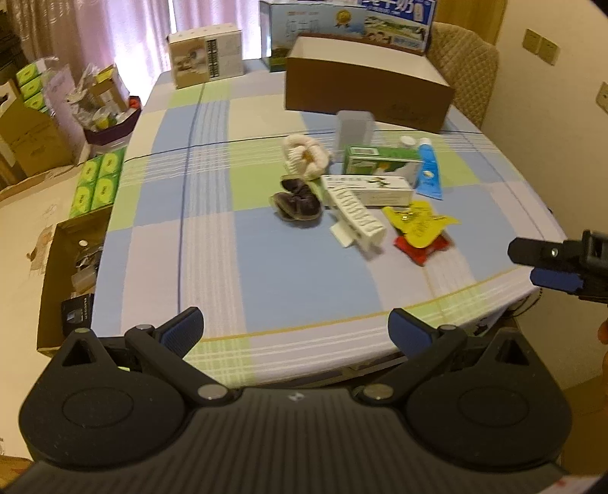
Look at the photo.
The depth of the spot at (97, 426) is 3.9 cm.
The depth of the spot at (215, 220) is 37.1 cm.
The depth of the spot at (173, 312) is 29.0 cm.
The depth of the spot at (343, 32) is 62.7 cm.
